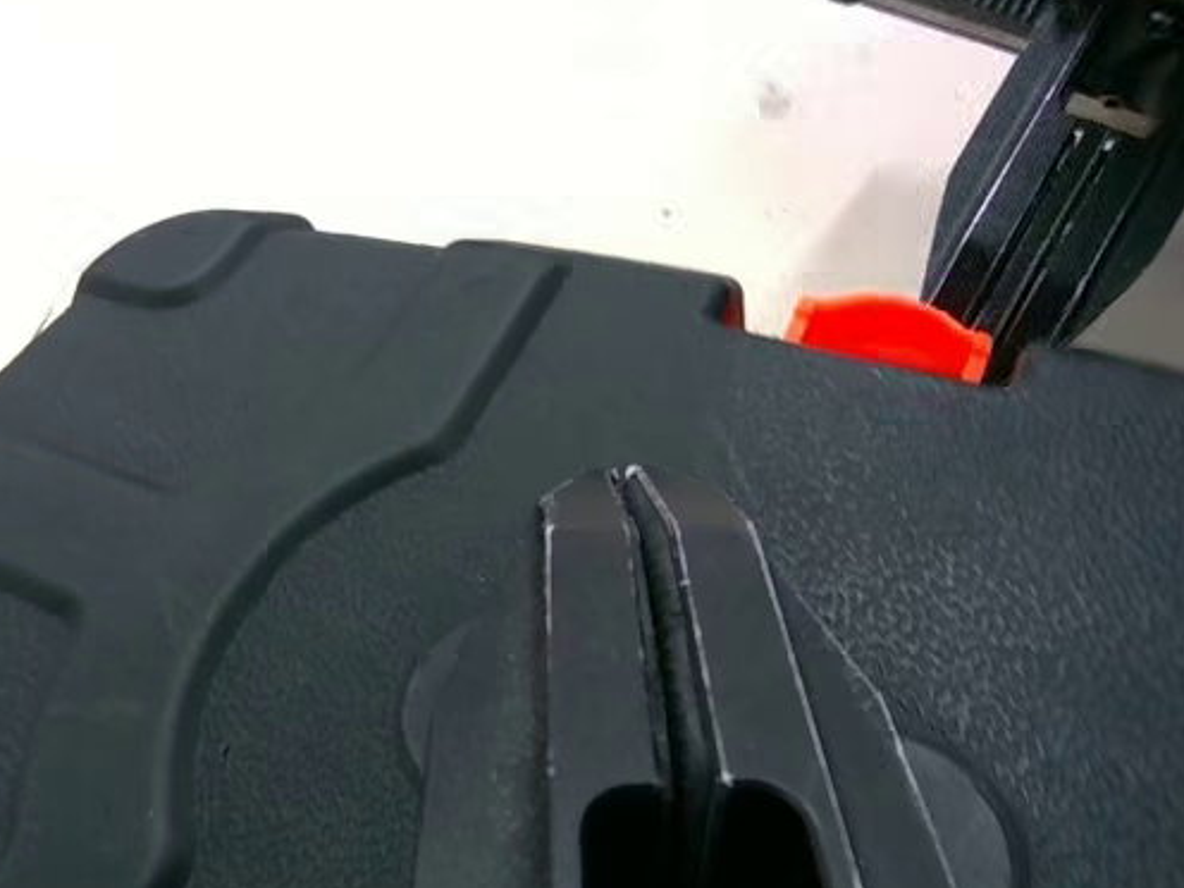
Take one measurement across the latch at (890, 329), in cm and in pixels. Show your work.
True size: about 2.7 cm
Edge pixels: (796, 309), (990, 351)
Size in the image = sqrt((990 - 796)^2 + (351 - 309)^2) = 198 px
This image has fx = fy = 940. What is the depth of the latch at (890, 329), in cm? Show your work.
Depth = focal length * true size / size in the image = 940 * 2.7 / 198 = 12.8 cm
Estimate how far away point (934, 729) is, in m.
0.091
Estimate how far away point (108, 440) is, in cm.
13.9
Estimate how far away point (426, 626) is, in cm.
10.2
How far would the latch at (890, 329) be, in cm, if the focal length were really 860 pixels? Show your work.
Depth = focal length * true size / size in the image = 860 * 2.7 / 198 = 11.7 cm
